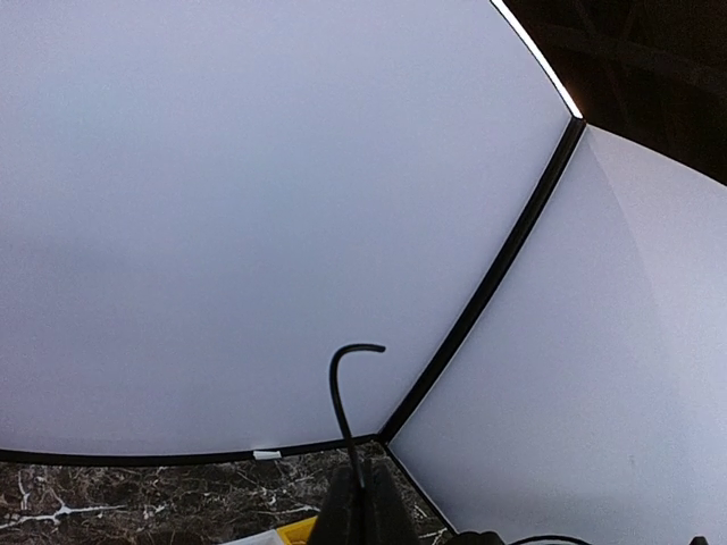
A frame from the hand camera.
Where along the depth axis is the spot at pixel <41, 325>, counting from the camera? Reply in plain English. The picture puts the spot at pixel <41, 325> at a depth of 39.4 cm.
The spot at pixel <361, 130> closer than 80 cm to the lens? Yep
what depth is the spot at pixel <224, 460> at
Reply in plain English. The camera is separated from the spot at pixel <224, 460> by 67.6 cm.
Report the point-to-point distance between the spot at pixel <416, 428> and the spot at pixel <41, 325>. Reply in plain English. Taking depth into account, the spot at pixel <416, 428> and the spot at pixel <41, 325> are 88.4 cm apart.
